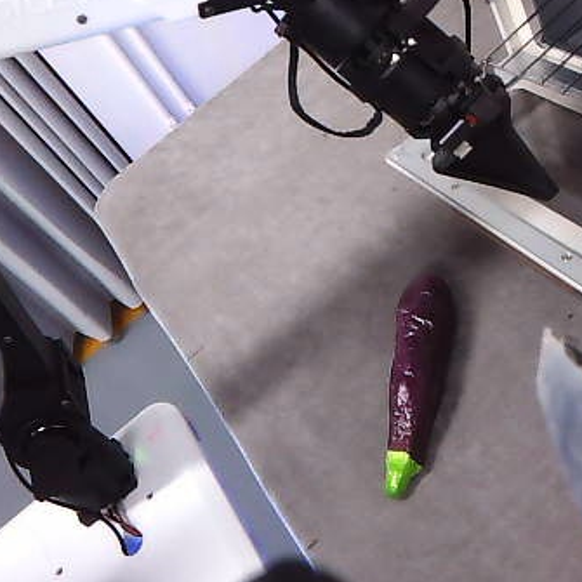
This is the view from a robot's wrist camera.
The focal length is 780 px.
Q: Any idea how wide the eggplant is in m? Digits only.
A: 0.039
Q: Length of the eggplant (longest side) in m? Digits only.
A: 0.157
